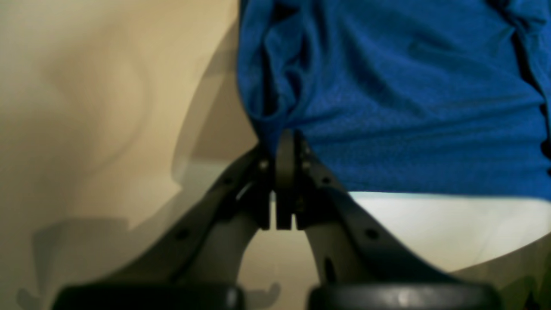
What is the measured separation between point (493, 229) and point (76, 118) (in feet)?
1.097

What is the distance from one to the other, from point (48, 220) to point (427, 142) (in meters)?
0.248

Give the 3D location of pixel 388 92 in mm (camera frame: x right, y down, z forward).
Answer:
(74, -44, 159)

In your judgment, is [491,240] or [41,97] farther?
[491,240]

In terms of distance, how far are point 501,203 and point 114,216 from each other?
0.310 m

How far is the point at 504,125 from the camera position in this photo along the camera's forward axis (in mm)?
186

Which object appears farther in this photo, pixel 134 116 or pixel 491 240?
pixel 491 240

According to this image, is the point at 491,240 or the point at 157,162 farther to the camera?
the point at 491,240

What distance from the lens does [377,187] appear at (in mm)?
165

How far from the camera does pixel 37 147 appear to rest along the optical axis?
128 millimetres

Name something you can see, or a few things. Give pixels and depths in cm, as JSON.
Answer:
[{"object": "blue cloth", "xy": [409, 107], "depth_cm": 16.1}]

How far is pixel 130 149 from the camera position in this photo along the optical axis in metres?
0.140

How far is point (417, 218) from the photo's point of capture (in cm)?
19.1

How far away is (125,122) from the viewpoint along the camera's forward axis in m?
0.139

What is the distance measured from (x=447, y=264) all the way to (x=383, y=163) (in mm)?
122

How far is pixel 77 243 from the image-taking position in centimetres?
13.6

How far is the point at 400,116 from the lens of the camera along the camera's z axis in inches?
6.39

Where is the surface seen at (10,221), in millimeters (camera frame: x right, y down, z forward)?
(-150, 36, 126)
